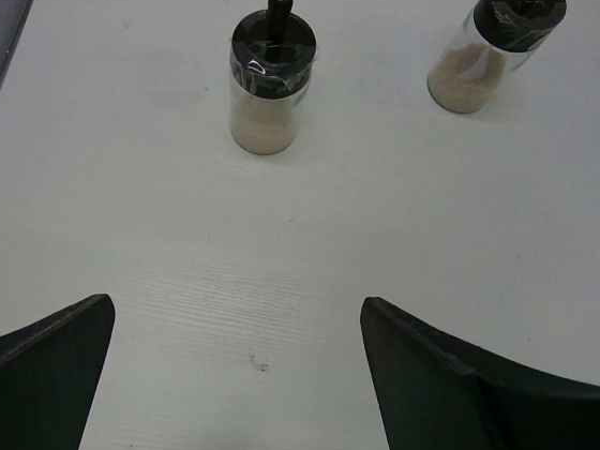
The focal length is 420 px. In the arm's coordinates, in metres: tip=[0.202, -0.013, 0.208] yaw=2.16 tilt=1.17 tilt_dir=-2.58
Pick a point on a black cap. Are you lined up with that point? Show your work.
Black cap: pixel (515, 21)
Going straight down, the gripper lands at: (231, 346)
Error right in the picture: about 0.210 m
Error up in the picture: about 0.234 m
Picture right, in the arm's axes = (cos(yaw), sin(yaw)) = (cos(2.16), sin(2.16)) = (-0.556, 0.831)
Picture up, in the arm's axes = (-sin(yaw), cos(yaw)) = (-0.831, -0.556)
Move = error right * picture right + error up * picture up = 0.210 * (-0.556, 0.831) + 0.234 * (-0.831, -0.556) = (-0.311, 0.044) m
Target = tip + move = (0.202, -0.013) + (-0.311, 0.044) = (-0.109, 0.031) m
Distance to move = sqrt((-0.311)^2 + 0.044^2) = 0.314 m
Lined up (within 0.02 m)? 0.314 >= 0.02, so no
